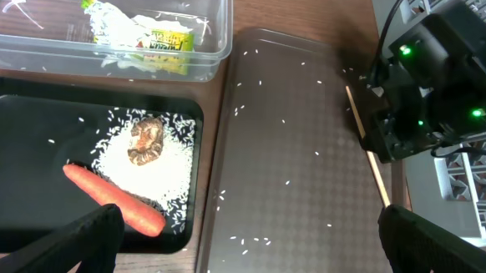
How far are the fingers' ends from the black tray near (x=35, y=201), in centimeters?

It measures 34.2 centimetres.

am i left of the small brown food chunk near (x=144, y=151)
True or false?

false

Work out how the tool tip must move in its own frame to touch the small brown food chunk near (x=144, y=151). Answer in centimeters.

Shift 13.4 centimetres left, 10.6 centimetres down and 21.4 centimetres forward.

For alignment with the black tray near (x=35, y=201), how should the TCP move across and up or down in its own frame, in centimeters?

To center the black tray near (x=35, y=201) on the tool axis, the gripper moves 25.6 centimetres left and 14.9 centimetres down.

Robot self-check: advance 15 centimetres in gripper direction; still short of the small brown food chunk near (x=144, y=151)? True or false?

true

